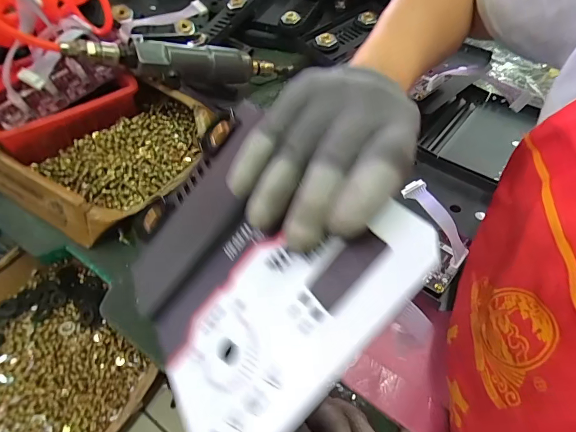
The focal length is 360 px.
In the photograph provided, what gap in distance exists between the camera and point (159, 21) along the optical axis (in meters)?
0.42

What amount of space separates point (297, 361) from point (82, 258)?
27.6cm

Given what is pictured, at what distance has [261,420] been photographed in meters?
0.16

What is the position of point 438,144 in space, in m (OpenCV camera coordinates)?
(0.179, -0.085, 0.433)

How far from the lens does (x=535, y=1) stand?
258 millimetres

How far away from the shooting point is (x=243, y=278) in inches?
7.85

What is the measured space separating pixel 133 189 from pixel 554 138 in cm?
35.1

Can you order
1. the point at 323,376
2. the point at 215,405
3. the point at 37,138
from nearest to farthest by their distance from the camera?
the point at 323,376 → the point at 215,405 → the point at 37,138

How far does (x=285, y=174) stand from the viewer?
0.630ft

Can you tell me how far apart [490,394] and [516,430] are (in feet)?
0.07

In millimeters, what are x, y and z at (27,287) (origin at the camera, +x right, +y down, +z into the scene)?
(-294, 80, 411)

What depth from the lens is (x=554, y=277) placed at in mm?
201

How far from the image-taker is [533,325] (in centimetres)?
20.7

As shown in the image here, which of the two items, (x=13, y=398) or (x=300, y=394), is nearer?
(x=300, y=394)

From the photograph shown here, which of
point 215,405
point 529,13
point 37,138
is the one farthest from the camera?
point 37,138

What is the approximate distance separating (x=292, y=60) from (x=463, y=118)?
264 mm

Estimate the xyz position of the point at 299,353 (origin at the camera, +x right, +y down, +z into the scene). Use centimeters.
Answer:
(0.5, 6.2, 16.3)

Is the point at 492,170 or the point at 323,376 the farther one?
the point at 492,170

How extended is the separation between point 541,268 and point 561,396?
66 millimetres

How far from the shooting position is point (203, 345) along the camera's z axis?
19.8 centimetres

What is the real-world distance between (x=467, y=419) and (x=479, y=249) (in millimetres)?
113

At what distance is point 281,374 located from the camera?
164mm

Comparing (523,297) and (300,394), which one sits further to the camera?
(523,297)
